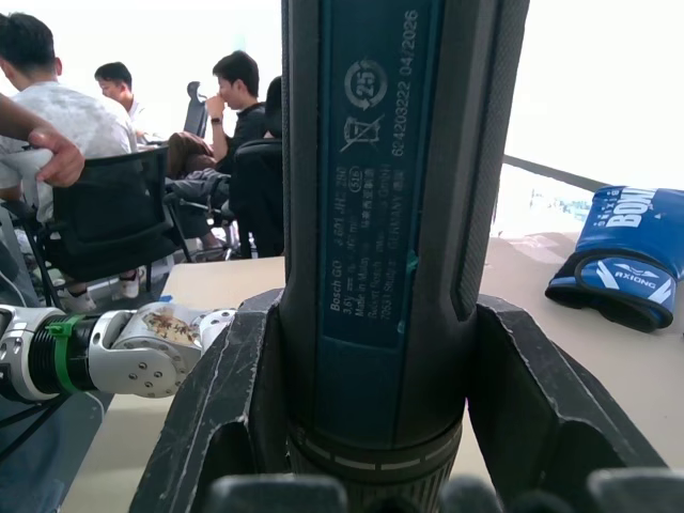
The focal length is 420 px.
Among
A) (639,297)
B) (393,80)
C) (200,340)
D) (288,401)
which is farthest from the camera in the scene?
(639,297)

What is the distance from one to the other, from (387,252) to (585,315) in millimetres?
535

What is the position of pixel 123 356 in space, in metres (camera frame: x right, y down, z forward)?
(-0.154, 0.073, 0.288)

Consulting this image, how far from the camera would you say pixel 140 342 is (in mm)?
288

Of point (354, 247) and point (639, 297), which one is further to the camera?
point (639, 297)

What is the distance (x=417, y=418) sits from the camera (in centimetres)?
7.4

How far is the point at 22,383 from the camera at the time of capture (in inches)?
11.72

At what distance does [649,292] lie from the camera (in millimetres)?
477

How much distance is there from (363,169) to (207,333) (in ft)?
0.87

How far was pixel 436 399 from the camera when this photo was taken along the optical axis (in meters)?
0.07

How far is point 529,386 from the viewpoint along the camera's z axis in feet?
0.20

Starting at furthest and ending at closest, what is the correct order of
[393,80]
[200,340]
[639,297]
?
1. [639,297]
2. [200,340]
3. [393,80]

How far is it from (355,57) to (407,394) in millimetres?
53

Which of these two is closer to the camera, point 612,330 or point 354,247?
point 354,247

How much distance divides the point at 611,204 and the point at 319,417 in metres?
0.66

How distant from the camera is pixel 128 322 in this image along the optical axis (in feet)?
1.03

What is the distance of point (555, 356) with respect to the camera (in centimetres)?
6.5

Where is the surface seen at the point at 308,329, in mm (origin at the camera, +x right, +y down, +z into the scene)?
(-6, 13, 72)

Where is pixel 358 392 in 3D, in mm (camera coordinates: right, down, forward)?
(2, 24, 72)

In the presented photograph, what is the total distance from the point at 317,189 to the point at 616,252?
58.3 centimetres

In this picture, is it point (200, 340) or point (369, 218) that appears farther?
point (200, 340)

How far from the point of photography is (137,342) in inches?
11.36

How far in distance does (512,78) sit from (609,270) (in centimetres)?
53.2
